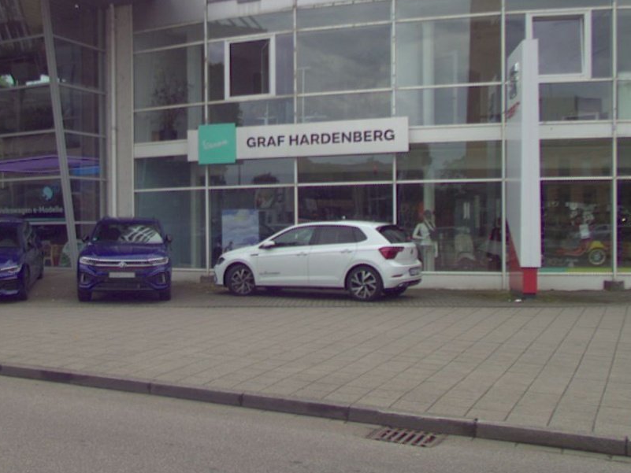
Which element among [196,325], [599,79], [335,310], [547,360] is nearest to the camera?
[547,360]

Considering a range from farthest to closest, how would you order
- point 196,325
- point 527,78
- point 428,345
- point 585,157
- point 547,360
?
point 585,157 → point 527,78 → point 196,325 → point 428,345 → point 547,360

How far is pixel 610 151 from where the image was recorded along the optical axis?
1903 centimetres

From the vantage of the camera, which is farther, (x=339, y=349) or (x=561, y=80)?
(x=561, y=80)

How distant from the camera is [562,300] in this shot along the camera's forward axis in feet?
52.0

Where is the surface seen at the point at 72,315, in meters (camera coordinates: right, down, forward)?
(-3.97, 1.27, 12.41)

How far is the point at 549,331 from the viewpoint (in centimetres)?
1139

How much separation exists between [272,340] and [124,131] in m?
11.1

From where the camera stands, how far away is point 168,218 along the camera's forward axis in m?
20.8

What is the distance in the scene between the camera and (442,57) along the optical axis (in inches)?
750

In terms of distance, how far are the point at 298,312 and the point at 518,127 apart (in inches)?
226

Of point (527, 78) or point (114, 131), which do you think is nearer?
point (527, 78)

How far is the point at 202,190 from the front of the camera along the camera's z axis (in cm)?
1870

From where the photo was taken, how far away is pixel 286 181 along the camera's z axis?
73.8 ft

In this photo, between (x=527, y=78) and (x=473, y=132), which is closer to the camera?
(x=527, y=78)

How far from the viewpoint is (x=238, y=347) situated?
375 inches

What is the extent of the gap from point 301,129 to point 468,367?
10145mm

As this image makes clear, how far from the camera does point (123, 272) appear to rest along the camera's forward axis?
13.7m

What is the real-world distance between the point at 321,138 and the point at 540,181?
4.80 m

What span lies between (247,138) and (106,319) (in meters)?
7.19

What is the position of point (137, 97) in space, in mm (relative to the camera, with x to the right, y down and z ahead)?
(-4565, -3467, 19732)

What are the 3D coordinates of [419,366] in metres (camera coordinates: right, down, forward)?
(1.05, 1.33, 8.67)

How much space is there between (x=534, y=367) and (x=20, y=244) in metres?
10.4
